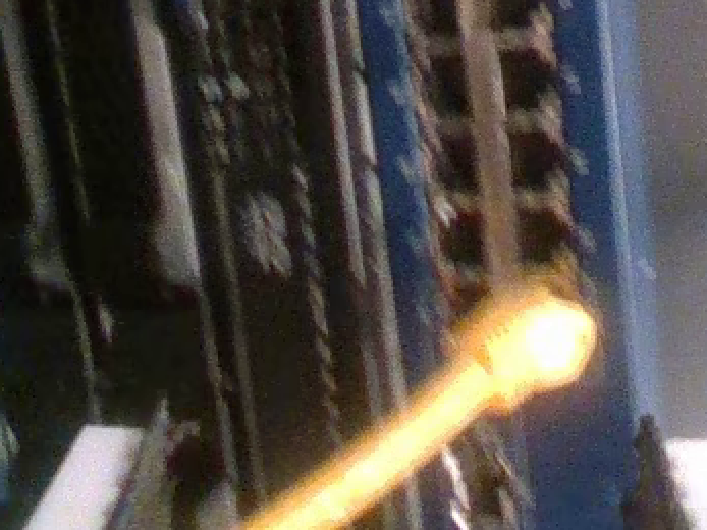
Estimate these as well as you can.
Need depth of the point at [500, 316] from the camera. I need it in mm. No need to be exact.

215 mm

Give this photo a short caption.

Glowing yellow rod near blue frame

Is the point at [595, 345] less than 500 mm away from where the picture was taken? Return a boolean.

True

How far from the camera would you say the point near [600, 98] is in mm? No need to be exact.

199 mm

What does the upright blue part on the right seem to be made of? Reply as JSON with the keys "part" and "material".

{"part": "upright blue part", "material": "possibly plastic or painted metal"}

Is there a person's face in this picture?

No, there is no face in view.

